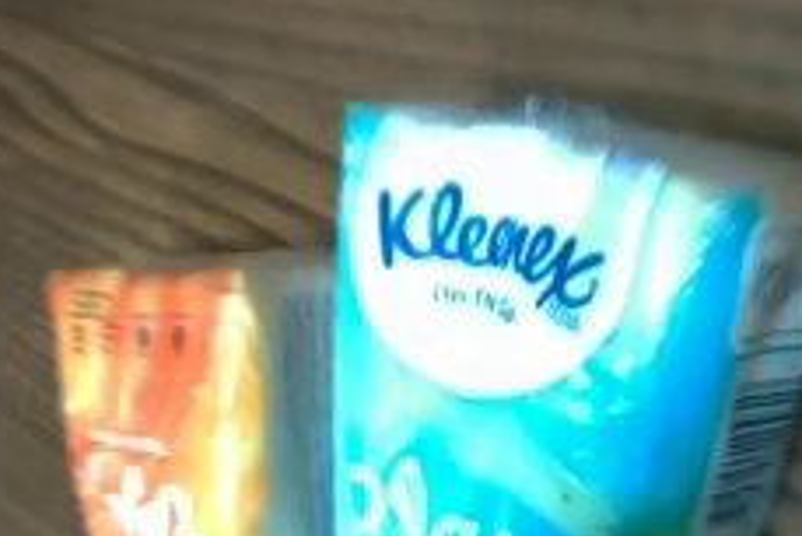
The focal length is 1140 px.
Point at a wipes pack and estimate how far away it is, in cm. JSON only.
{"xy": [593, 260], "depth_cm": 10.6}
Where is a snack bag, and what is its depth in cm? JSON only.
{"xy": [190, 345], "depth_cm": 14.2}
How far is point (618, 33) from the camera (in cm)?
13.3
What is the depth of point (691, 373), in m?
0.105
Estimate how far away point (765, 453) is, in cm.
12.1
